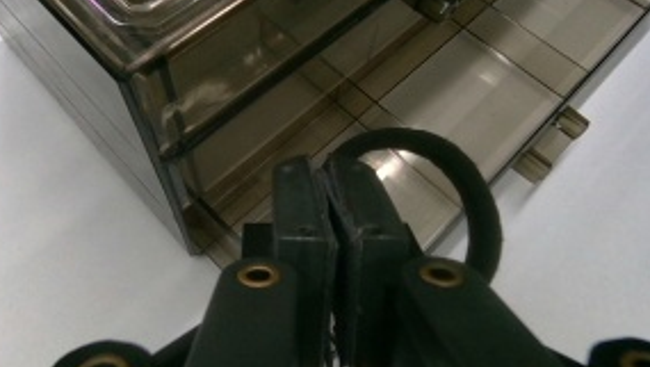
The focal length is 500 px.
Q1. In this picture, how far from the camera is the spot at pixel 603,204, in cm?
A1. 20.0

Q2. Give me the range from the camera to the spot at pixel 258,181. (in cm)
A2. 18.4

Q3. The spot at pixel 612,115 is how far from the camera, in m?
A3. 0.219

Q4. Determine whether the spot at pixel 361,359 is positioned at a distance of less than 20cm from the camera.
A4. yes

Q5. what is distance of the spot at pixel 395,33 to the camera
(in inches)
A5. 6.7

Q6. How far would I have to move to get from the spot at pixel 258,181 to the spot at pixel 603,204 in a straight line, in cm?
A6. 13.1

